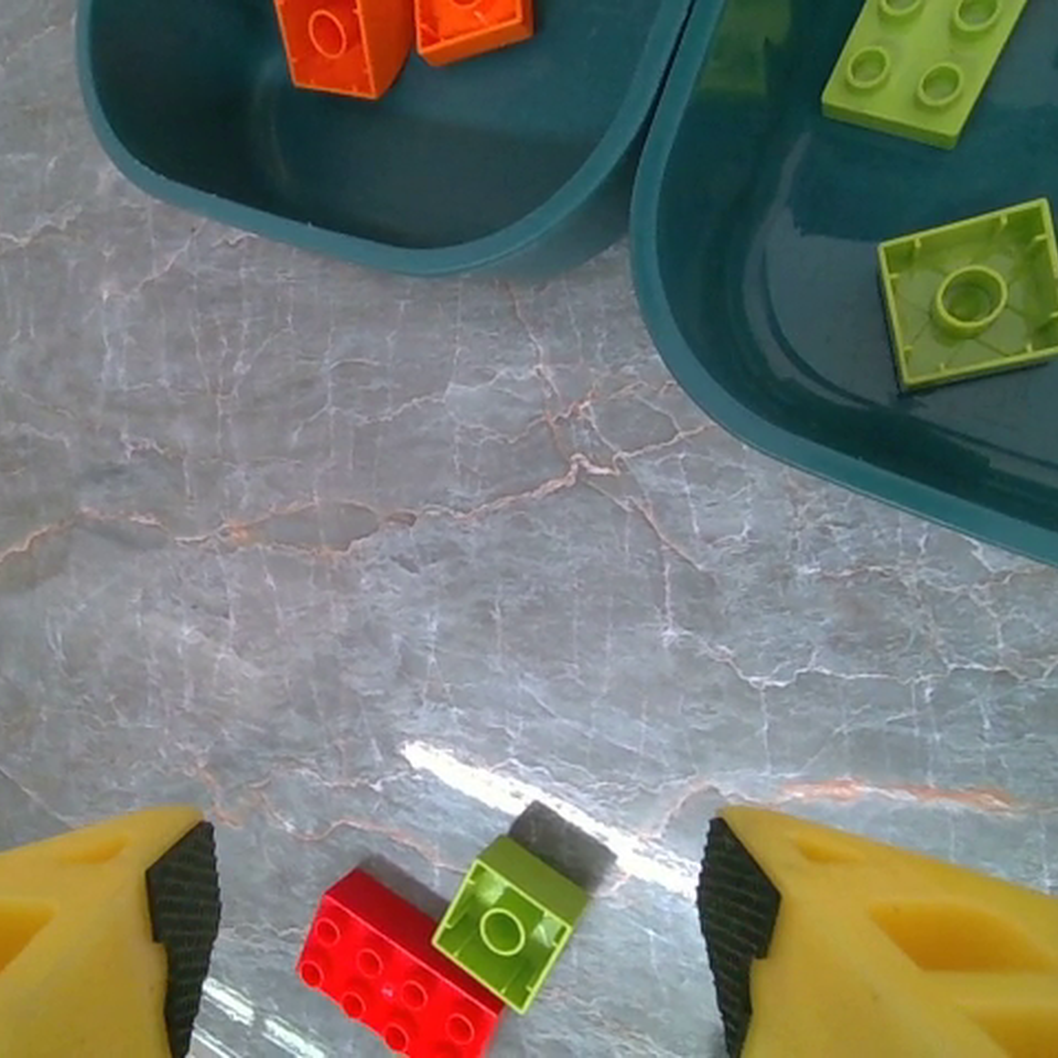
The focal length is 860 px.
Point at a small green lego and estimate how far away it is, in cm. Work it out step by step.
Location: (512, 922)
Edges: (472, 978), (548, 864)
Span in the image = sqrt((548 - 472)^2 + (978 - 864)^2) = 137 px
Physical span ≈ 3.7 cm
Distance from the camera = focal length * physical span / span in the image = 860 * 3.7 / 137 = 23.2 cm
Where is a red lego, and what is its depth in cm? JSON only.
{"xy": [391, 981], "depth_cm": 25.7}
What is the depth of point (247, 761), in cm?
30.0
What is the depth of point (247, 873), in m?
0.302
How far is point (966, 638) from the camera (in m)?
0.205
